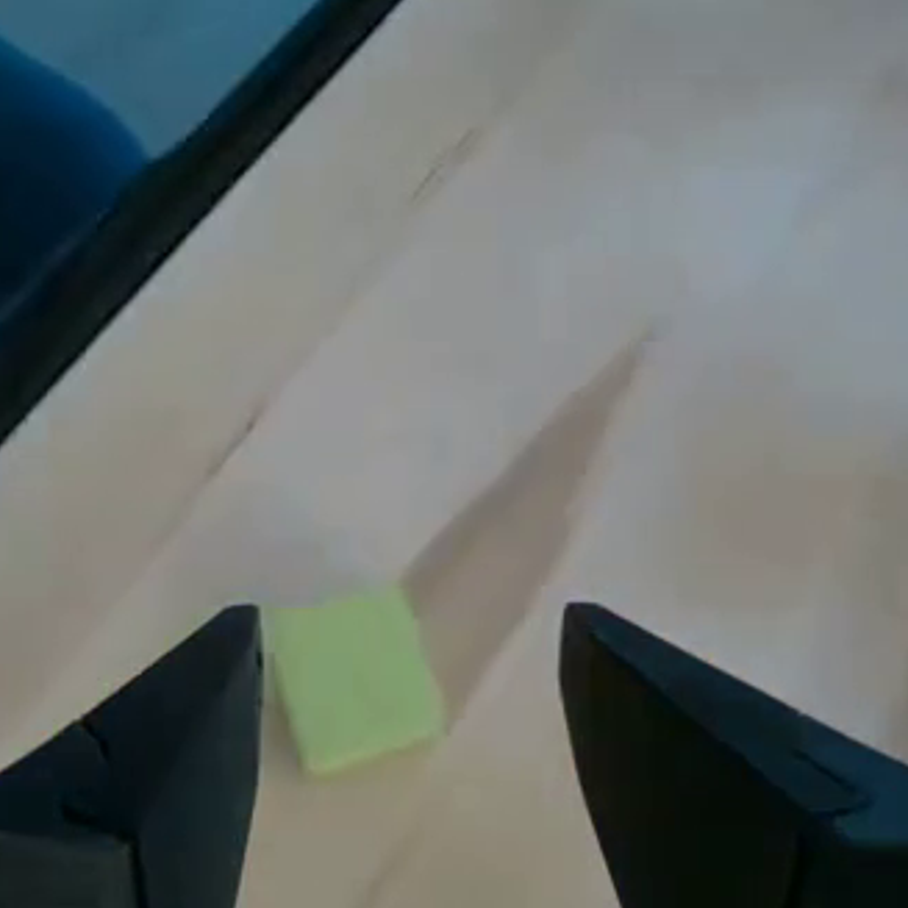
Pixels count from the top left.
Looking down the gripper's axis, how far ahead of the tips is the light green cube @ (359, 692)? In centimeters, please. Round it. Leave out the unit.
6

